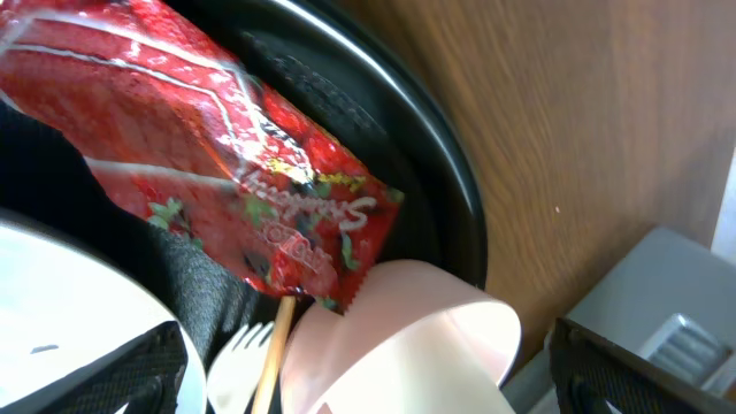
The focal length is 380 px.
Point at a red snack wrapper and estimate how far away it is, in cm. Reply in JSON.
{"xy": [208, 156], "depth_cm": 10.3}
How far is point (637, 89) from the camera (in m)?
0.234
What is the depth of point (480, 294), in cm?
15.0
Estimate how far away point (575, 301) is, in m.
0.354
